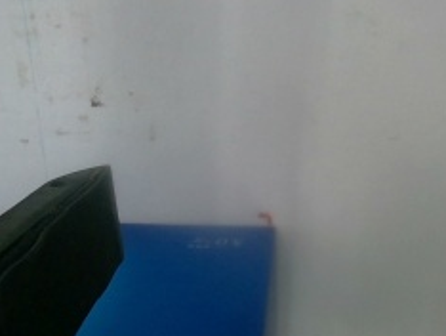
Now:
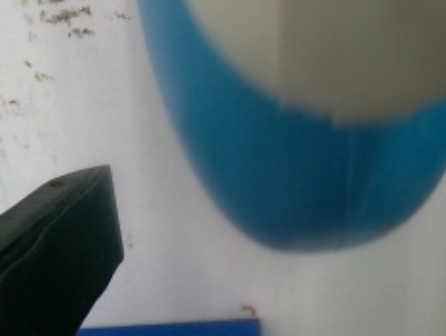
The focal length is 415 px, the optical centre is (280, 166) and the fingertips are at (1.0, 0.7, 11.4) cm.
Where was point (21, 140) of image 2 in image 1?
[54, 19]
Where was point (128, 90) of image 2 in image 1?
out of view
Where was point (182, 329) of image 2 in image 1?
[195, 229]
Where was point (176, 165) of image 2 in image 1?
[205, 56]
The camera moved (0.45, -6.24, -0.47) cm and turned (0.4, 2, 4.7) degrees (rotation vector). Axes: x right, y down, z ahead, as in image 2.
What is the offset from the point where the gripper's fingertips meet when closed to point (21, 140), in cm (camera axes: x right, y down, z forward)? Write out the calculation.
In image 1: (54, 19)
Lens distortion: small
Corrected for the turn = (54, 19) rotated by (-0.4, -2, -4.7) degrees = (24, 39)
Disparity in y = 39 - 140 = -101 px
Pixels from centre = 39 - 166 = -127 px
Depth = (focal length · move down - pixels from centre · move ahead) / disparity = (415 · (-6.24) - (-127) · (-0.47)) / (-101) = (-2589.6 - 59.69) / (-101) = -2649.29 / (-101) = 26.2 cm
Right of the camera ≈ -16.5 cm
Down from the camera ≈ -1.7 cm
Offset = (right, down, depth) - fingertips = (-16.5, -1.7, 26.2) - (1.0, 0.7, 11.4) = (-17.5, -2.4, 14.8) cm
Is that point where the fingertips would close? no
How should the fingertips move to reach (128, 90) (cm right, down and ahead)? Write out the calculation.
In image 1: out of view, so can't triangulate
Estimated depth ≈ 25.4 cm
Right of the camera = (x - centre x) · depth / focal length = (128 - 280) · 25.4 / 415 = -9.3 cm
Down from the camera = (y - centre y) · depth / focal length = (90 - 166) · 25.4 / 415 = -4.7 cm
Offset = (right, down, depth) - fingertips = (-9.3, -4.7, 25.4) - (1.0, 0.7, 11.4) = (-10.3, -5.4, 14.0) cm
Is that point where the fingertips would close? no
